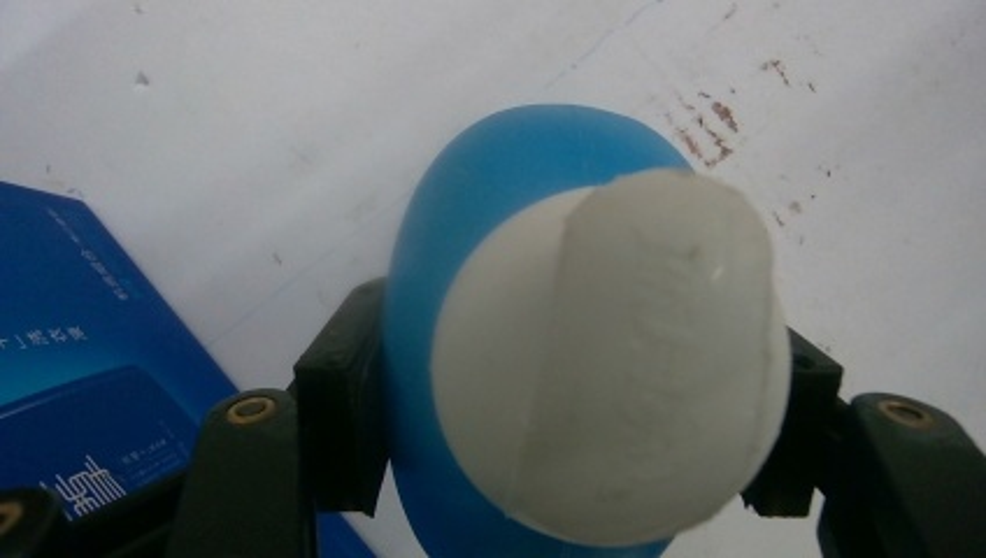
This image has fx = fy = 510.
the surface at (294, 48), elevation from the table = 0.0 cm.
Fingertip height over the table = 11.9 cm.
